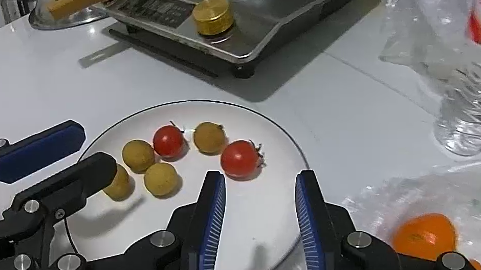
Would the small red tomato at pixel (242,158) need a longer hook than the orange at pixel (427,236) to pull it in to the camera?
yes

When the small red tomato at pixel (242,158) and the orange at pixel (427,236) are slid together sideways, which edge of the orange at pixel (427,236) makes contact, left or right?
left

Suppose a pointer is wrongly resting on the small red tomato at pixel (242,158) instead of the orange at pixel (427,236). To fix it, should it slide left or right in the picture?
right

